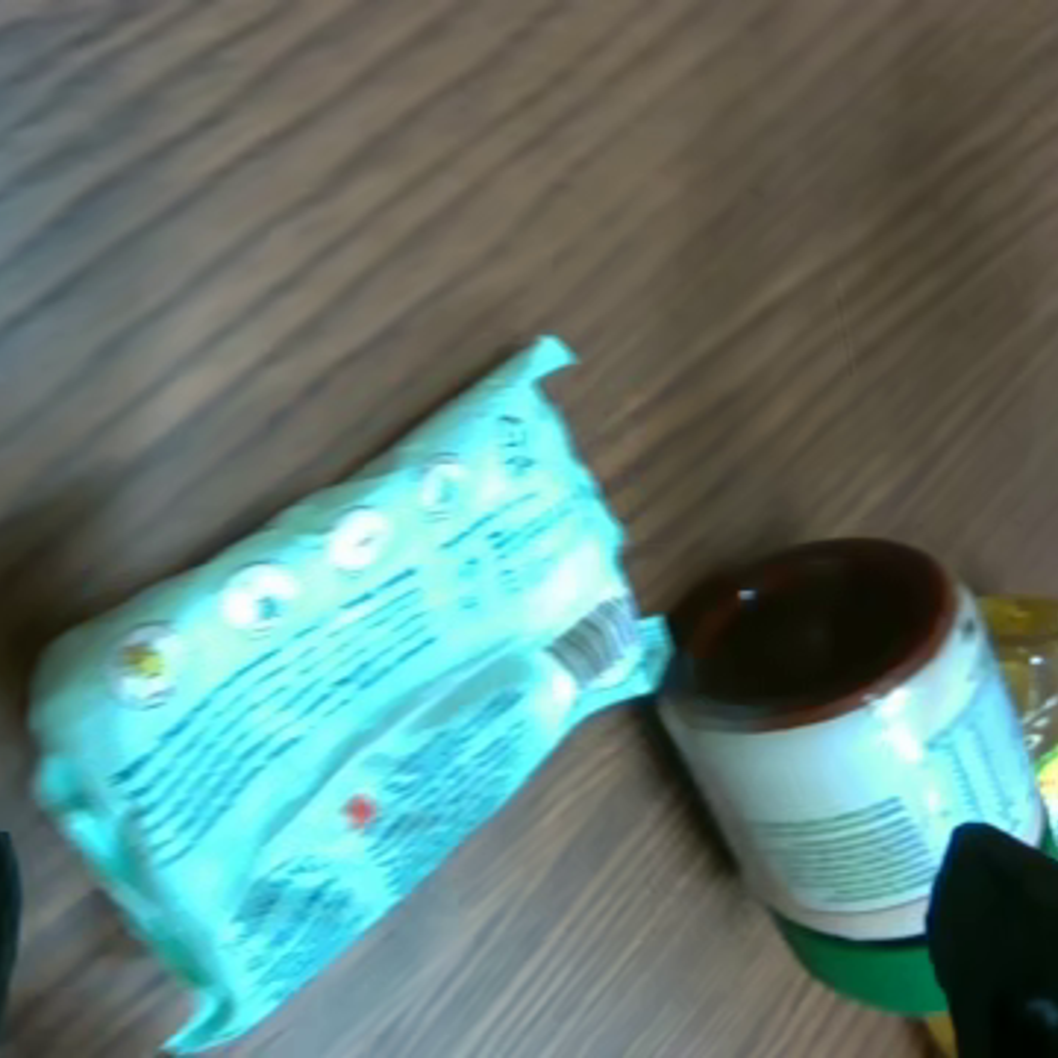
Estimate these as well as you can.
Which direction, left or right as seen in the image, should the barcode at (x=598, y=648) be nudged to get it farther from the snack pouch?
right

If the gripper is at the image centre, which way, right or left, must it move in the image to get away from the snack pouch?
right

